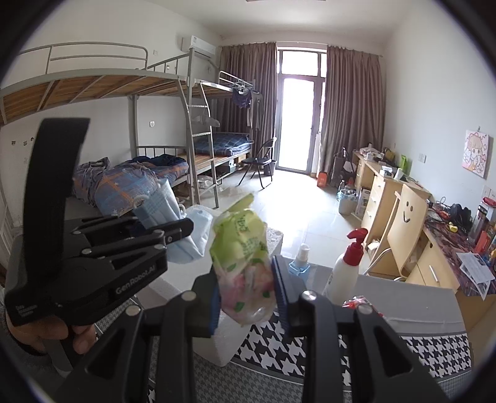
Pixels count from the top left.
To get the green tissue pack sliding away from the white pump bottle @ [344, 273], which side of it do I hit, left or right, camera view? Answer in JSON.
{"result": "right"}
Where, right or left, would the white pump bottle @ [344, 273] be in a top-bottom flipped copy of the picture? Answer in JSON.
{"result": "right"}
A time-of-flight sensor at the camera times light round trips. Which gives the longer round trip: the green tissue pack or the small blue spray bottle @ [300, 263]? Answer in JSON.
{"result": "the small blue spray bottle"}
